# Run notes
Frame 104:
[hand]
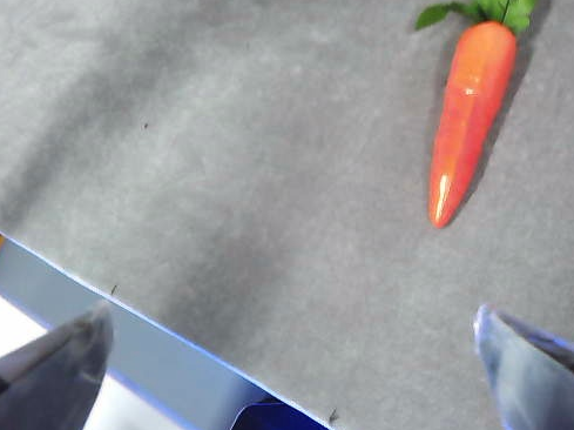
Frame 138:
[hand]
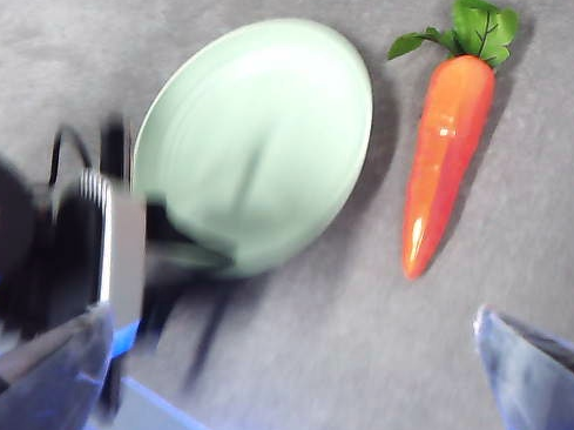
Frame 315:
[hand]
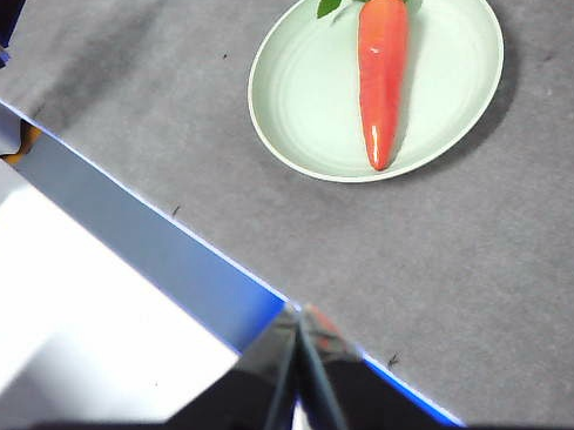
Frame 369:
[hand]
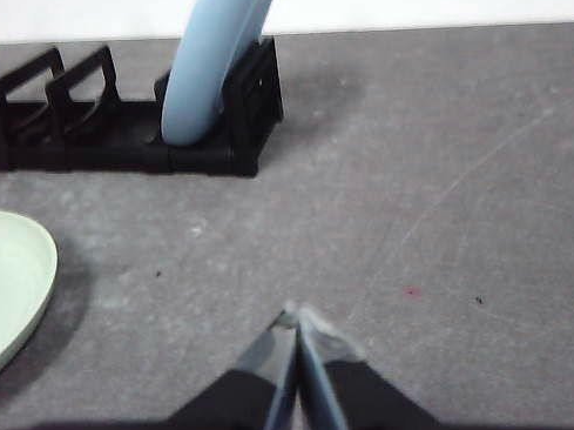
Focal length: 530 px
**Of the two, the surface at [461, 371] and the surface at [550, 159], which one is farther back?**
The surface at [550, 159]

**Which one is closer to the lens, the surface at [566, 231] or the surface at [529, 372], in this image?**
The surface at [529, 372]

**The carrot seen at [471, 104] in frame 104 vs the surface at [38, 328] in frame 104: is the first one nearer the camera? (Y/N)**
Y

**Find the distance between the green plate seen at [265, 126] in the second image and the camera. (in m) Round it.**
0.42 metres

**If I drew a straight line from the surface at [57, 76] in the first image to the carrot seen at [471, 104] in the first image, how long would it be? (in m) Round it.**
0.45 metres

